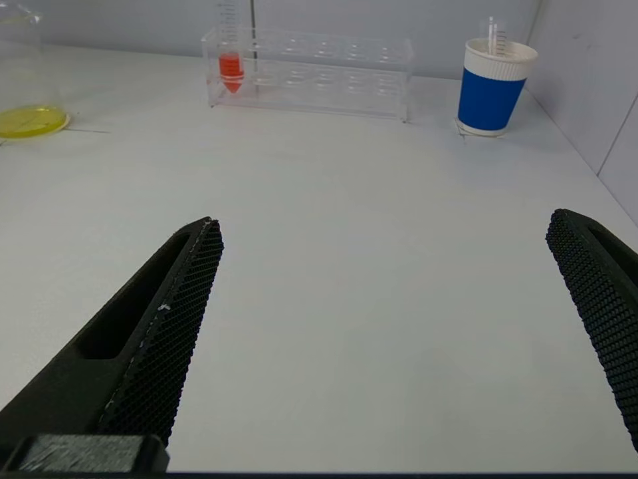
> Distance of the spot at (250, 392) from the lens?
Approximately 9.2in.
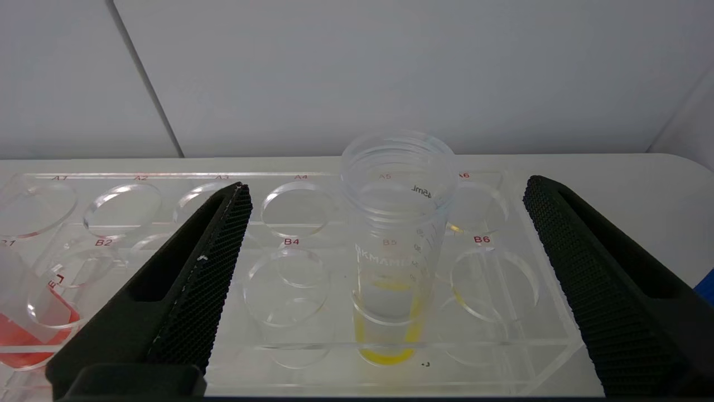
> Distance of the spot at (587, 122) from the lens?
Approximately 11.4in.
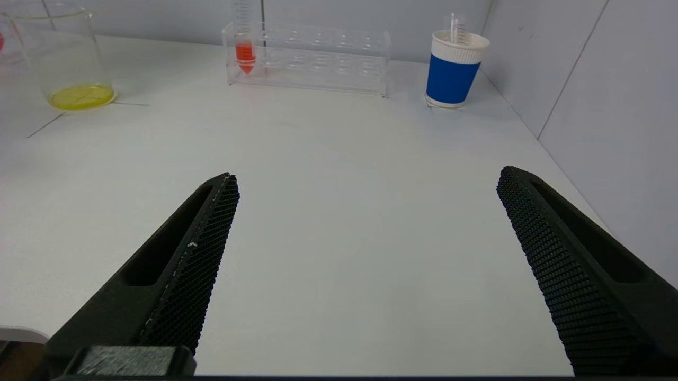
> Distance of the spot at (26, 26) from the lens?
Approximately 14.0in.
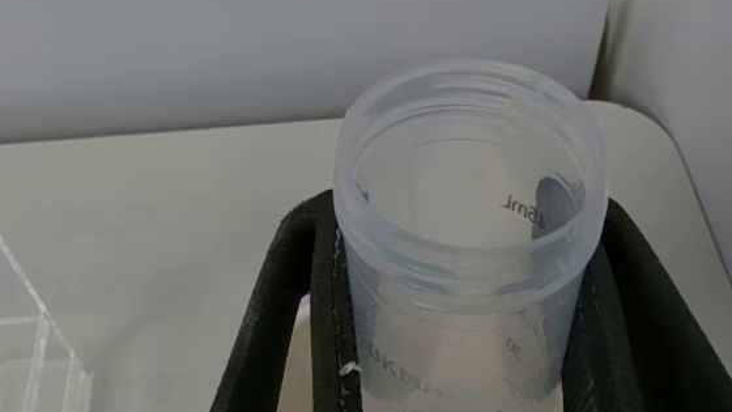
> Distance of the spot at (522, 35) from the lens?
Approximately 12.5in.
